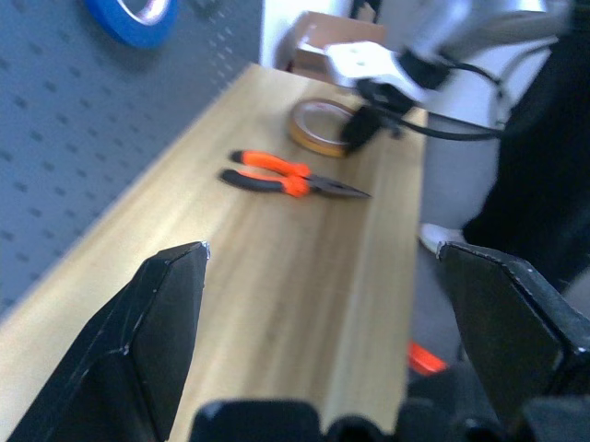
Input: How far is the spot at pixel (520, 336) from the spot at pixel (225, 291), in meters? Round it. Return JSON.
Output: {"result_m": 0.26}
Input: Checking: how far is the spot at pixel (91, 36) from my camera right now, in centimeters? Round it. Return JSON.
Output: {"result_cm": 26}
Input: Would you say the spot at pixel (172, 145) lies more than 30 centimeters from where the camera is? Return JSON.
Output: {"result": true}
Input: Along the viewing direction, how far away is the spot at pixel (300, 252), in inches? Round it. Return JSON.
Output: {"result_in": 14}
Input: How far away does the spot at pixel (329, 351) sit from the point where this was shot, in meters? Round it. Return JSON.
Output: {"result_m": 0.28}
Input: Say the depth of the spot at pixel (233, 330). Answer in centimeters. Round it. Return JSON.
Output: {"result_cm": 28}
